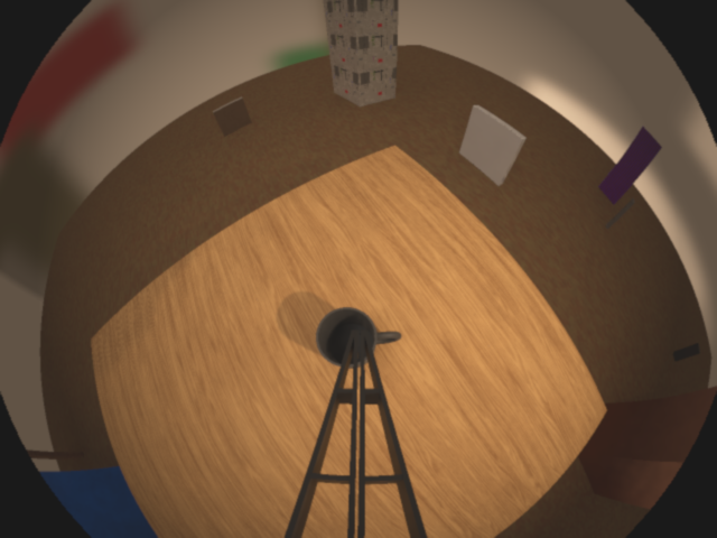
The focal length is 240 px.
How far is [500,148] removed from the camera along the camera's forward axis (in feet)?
4.031

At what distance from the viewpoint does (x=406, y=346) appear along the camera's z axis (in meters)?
0.368

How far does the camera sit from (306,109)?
2.003 m

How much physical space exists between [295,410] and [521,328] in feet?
1.416

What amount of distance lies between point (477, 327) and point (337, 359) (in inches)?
9.81

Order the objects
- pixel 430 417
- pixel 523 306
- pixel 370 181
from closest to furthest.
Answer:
pixel 430 417, pixel 523 306, pixel 370 181

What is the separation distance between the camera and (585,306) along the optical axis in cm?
101.3

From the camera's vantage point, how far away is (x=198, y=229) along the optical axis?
4.571 feet

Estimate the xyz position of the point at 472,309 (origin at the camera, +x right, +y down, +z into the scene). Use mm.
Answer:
(205, 74, 387)

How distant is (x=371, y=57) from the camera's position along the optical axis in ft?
4.962

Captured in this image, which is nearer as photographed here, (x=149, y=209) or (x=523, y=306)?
(x=523, y=306)

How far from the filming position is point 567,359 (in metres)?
0.323

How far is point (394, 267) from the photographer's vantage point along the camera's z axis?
0.430 meters

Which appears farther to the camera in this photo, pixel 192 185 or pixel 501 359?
pixel 192 185

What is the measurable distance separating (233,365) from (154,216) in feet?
6.831

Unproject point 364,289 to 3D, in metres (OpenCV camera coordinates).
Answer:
(0.011, 0.037, 0.415)

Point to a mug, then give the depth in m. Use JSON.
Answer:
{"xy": [344, 332], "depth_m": 0.380}

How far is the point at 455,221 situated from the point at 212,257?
54.4 cm
